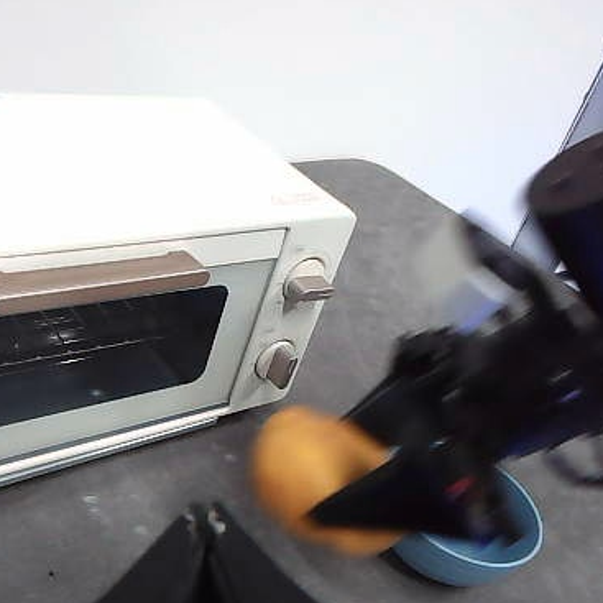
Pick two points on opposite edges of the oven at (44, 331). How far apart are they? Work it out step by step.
Physical size ≈ 27.8 cm
Endpoints: (39, 95), (47, 470)
Apparent size = √((47 - 39)² + (470 - 95)²) = 375 px
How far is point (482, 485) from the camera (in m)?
0.371
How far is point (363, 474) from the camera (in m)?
0.400
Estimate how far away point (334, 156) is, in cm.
125.2
